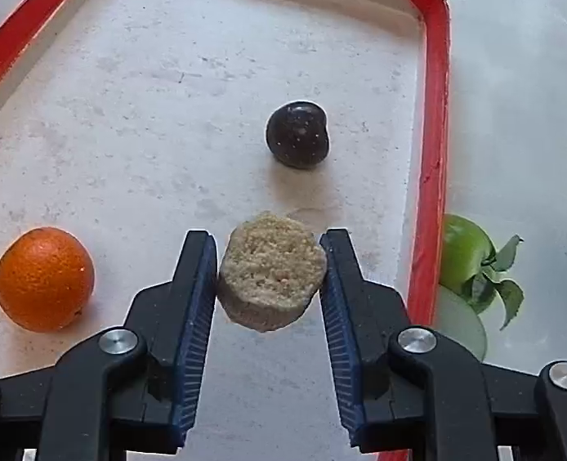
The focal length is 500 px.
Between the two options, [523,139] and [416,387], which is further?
[523,139]

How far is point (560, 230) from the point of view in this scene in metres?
0.226

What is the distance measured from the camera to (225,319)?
18.3 cm

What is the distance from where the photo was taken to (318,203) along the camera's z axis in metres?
0.212

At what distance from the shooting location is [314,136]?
20.3 centimetres

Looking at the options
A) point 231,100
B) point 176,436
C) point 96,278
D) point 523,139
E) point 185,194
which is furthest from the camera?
point 523,139

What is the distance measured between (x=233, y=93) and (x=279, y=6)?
0.075 m

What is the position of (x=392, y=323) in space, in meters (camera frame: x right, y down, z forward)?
(0.021, 0.018, 0.095)

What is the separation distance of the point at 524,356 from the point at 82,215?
0.192 m

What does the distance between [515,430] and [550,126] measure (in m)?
0.235

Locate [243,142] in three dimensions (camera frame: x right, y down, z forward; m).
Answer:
(-0.018, -0.039, 0.220)

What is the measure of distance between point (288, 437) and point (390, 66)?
19.2 centimetres

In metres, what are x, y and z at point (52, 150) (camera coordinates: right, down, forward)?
(-0.101, -0.031, 0.203)

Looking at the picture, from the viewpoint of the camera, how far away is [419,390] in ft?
0.271

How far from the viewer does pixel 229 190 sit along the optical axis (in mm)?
208

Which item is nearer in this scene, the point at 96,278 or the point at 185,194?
the point at 96,278

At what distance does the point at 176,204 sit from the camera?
0.660 ft

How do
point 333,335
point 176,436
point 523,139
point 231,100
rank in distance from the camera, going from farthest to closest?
point 523,139 > point 231,100 > point 333,335 > point 176,436

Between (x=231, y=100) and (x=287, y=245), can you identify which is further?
(x=231, y=100)

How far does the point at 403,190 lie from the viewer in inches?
8.74

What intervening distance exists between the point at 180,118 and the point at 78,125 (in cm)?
4.7

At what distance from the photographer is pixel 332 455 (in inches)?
6.54

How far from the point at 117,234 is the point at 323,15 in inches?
6.78
